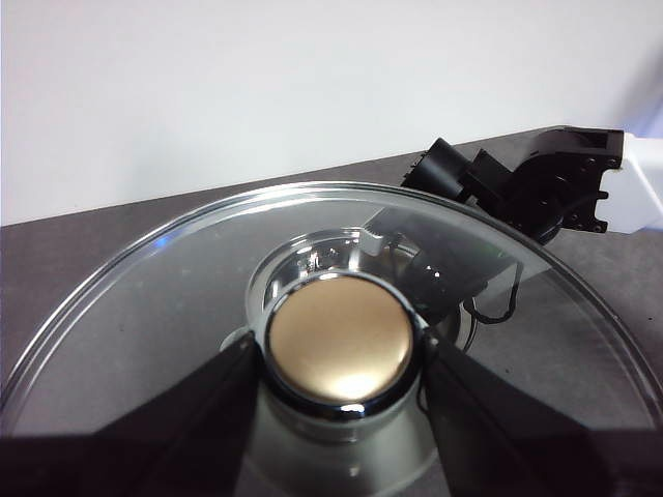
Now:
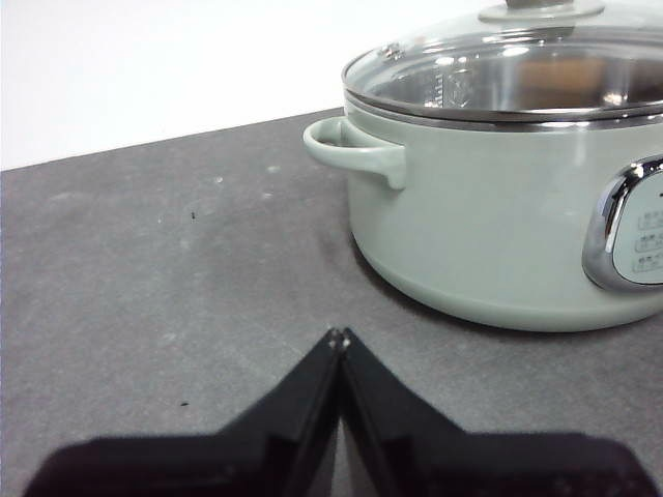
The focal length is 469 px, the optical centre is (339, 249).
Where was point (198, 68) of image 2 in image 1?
[111, 162]
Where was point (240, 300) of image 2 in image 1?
hidden
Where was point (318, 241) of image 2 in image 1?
hidden
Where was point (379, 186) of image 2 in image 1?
hidden
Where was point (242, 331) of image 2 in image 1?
hidden
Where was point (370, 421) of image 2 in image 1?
on the gripper
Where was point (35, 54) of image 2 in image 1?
out of view
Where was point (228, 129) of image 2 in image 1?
[139, 211]
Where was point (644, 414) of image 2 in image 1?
out of view
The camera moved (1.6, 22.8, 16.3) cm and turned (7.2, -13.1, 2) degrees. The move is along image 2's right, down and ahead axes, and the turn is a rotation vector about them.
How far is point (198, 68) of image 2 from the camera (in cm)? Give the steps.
Same point in image 1: (111, 162)
Lens distortion: small
Without the rotation = (111, 162) rotated by (-7.2, 13.1, -2) degrees = (233, 232)
Parallax in y = 232 − 68 = 164 px
Pixels from centre = 232 − 249 = -17 px
Depth = (focal length × move down − pixels from centre × move ahead) / parallax = (469 × 22.8 − (-17) × 16.3) / 164 = (10693.2 − (-277.1)) / 164 = 10970.3 / 164 = 66.9 cm
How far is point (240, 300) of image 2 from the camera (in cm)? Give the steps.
Same point in image 1: hidden, so can't triangulate
Depth ≈ 34.9 cm
